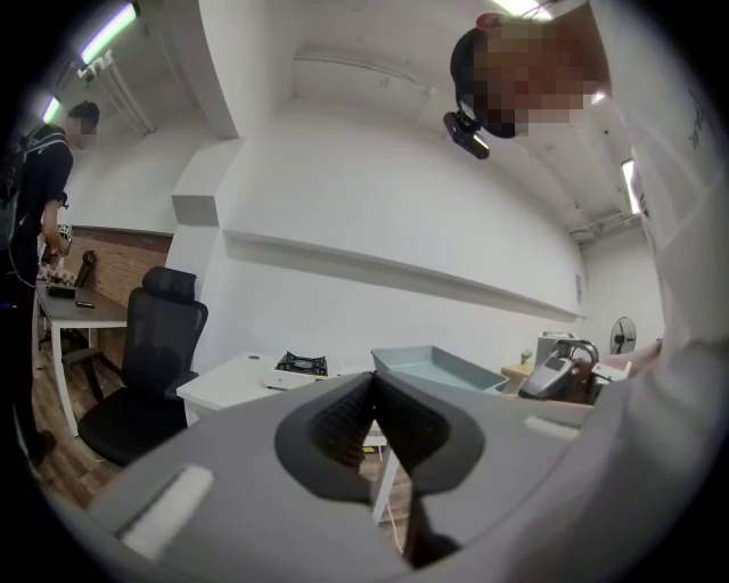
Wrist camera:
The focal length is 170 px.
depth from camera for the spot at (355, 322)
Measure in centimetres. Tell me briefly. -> The camera is separated from the spot at (355, 322) by 111.2 centimetres.
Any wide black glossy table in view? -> no
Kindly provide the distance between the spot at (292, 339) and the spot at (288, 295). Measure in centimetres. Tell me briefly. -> The 3D distance between the spot at (292, 339) and the spot at (288, 295) comes to 28.6 centimetres.
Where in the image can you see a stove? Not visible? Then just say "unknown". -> (300, 366)
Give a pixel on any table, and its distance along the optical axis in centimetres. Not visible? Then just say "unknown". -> (227, 383), 47.5 centimetres
